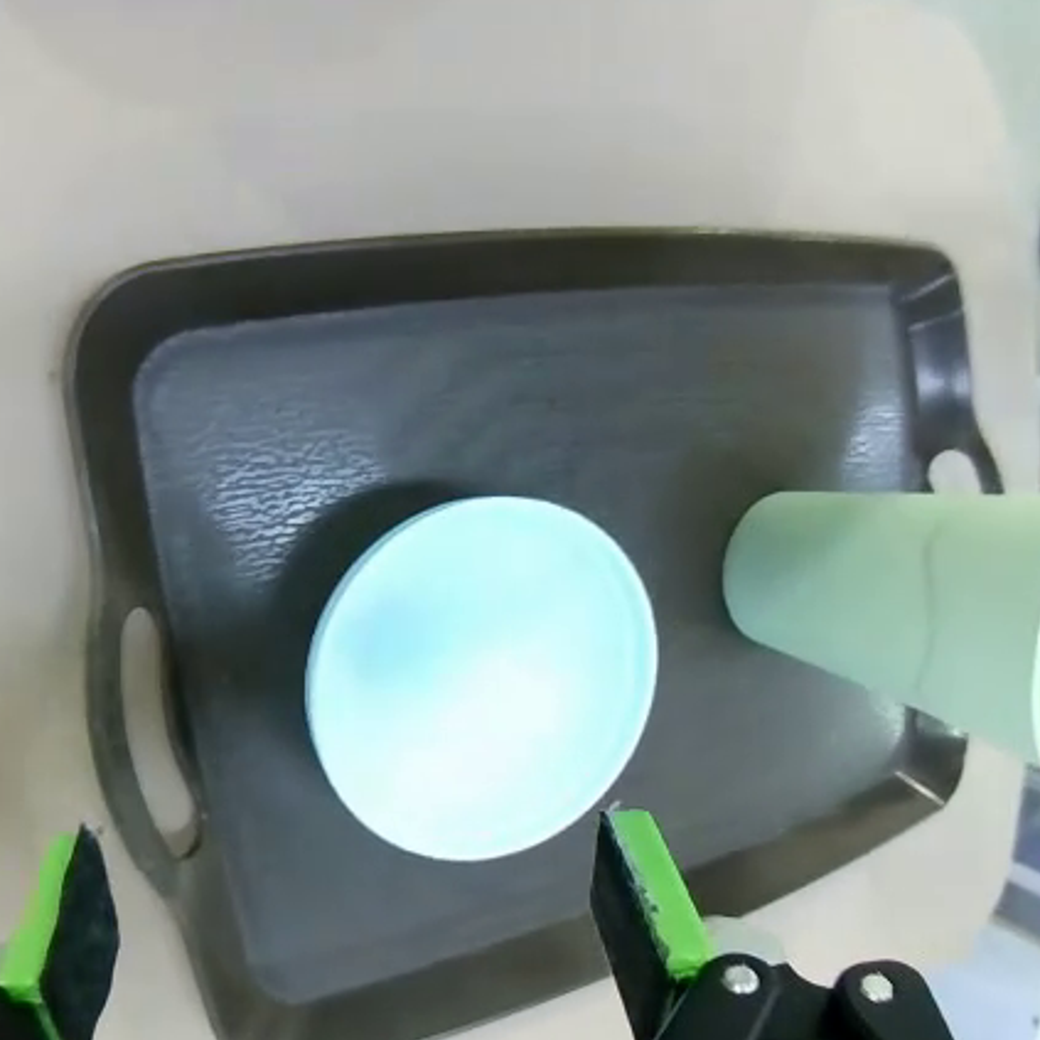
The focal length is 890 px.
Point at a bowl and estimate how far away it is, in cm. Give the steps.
Pixel: (483, 677)
Endpoints: (481, 497), (481, 859)
Apparent size = 859 - 497 = 362 px
True size ≈ 11.2 cm
Depth = focal length * true size / apparent size = 890 * 11.2 / 362 = 27.5 cm
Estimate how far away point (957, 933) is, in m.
0.492
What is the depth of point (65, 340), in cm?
25.9
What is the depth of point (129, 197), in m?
0.259
